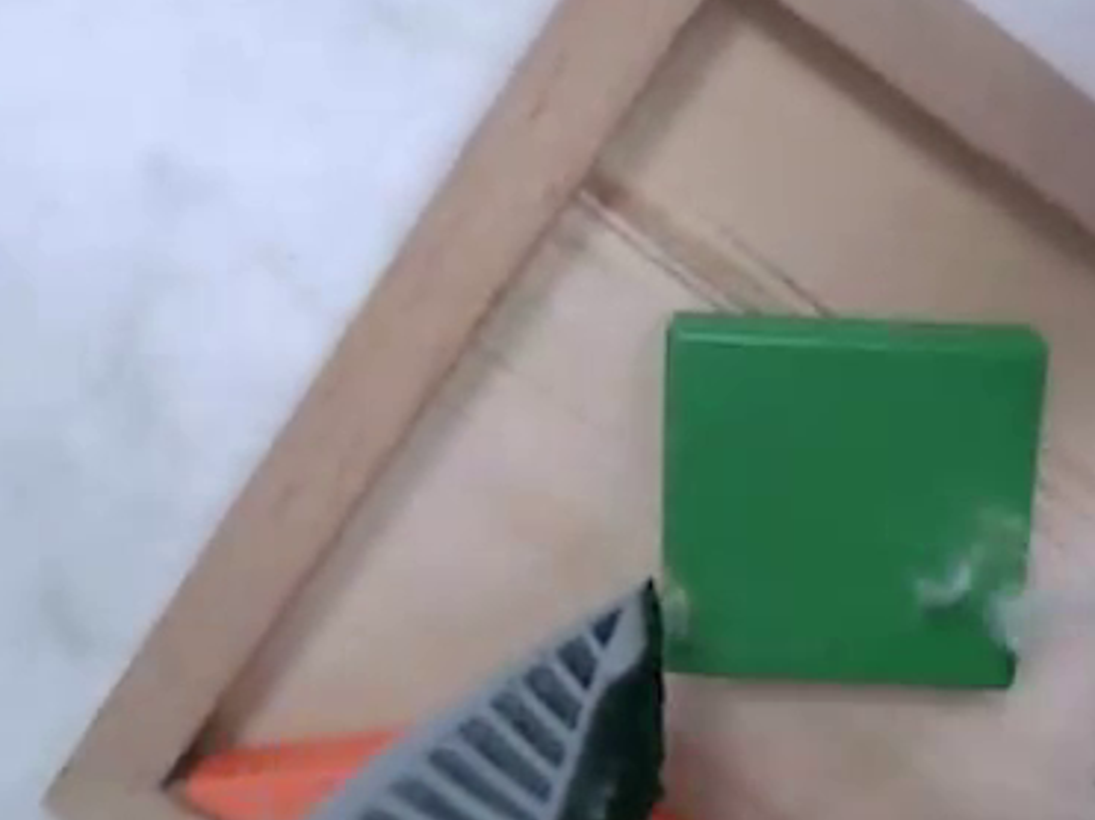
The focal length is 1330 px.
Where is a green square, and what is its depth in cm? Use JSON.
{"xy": [848, 461], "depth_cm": 13.2}
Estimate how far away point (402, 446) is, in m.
0.14
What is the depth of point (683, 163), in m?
0.13
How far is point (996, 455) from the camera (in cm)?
13.1
